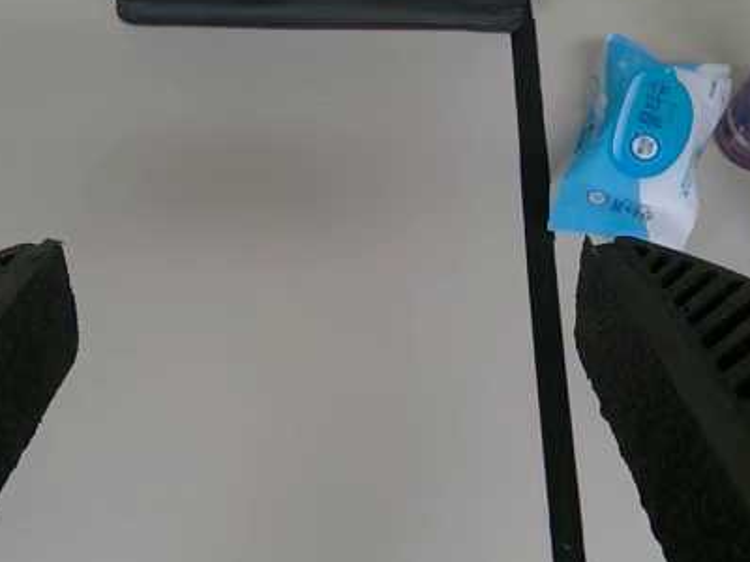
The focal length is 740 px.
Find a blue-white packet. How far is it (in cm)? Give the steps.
Position in the image: (653, 115)
Edge pixels: (582, 131), (695, 163)
Apparent span = sqrt((695 - 582)^2 + (163 - 131)^2) = 117 px
Physical span ≈ 7.3 cm
Depth = focal length * physical span / apparent span = 740 * 7.3 / 117 = 46.2 cm
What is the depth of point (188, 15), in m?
0.532
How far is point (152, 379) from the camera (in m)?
0.433
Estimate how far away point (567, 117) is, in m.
0.516
